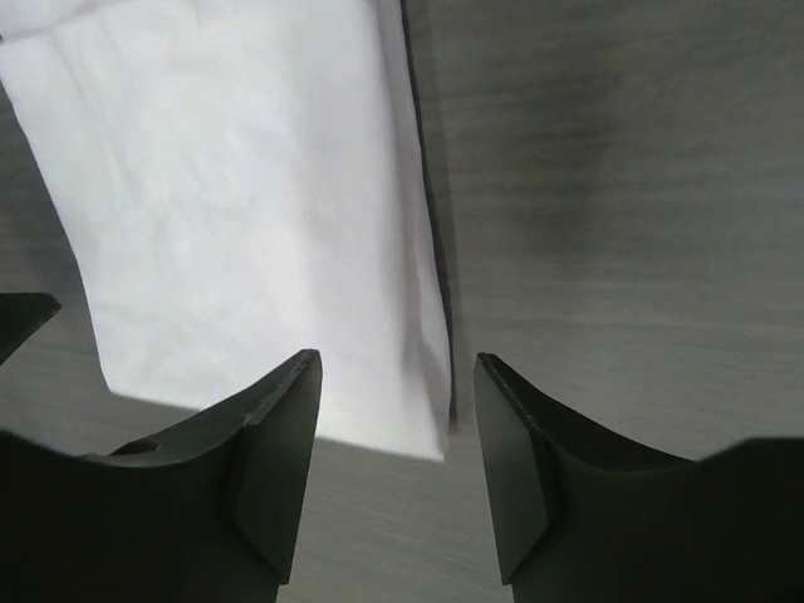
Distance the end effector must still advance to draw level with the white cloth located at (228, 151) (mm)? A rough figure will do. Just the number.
98
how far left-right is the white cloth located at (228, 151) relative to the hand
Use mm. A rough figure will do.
left: 72
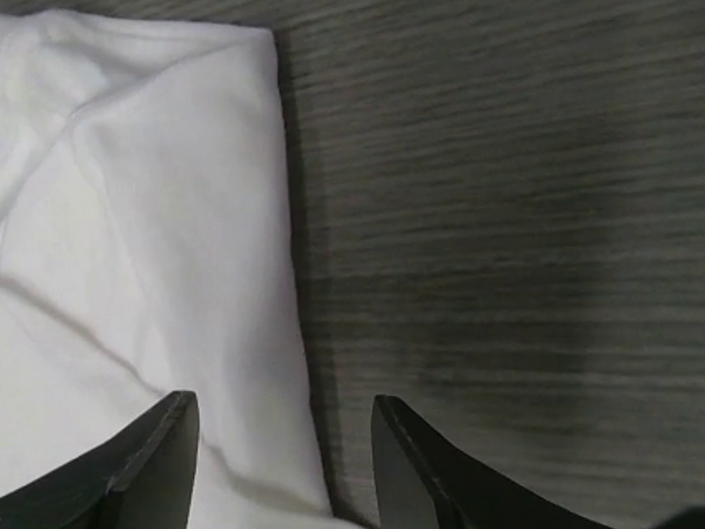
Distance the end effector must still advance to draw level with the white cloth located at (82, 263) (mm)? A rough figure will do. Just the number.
52
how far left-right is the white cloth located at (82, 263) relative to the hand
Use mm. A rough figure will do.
left: 58
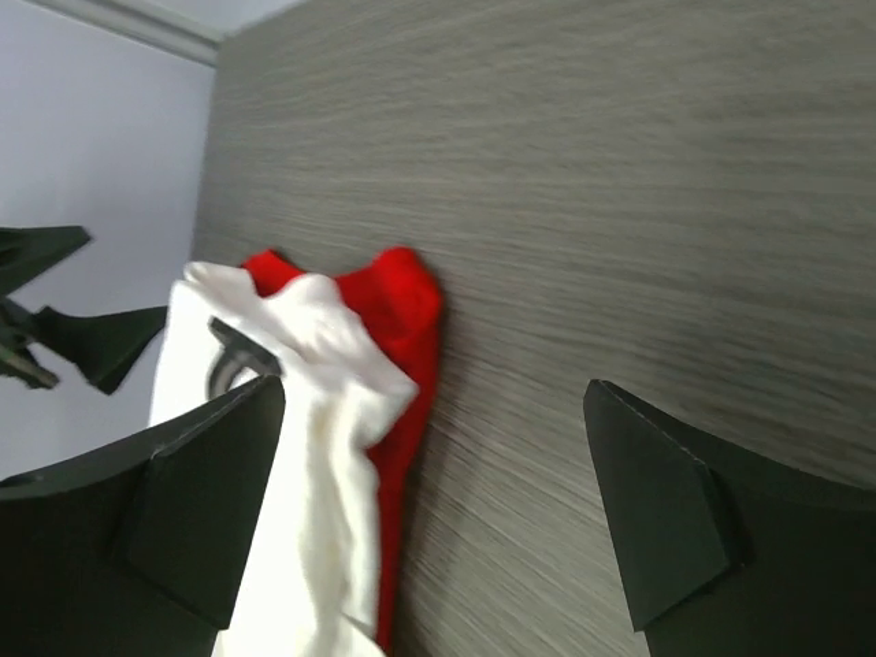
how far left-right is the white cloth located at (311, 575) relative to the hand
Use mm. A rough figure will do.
left: 44
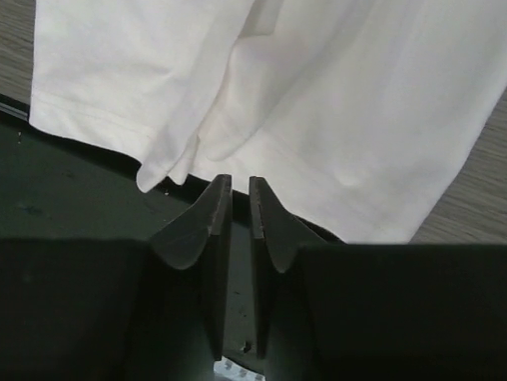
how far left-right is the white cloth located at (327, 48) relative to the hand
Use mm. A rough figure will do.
right: 38
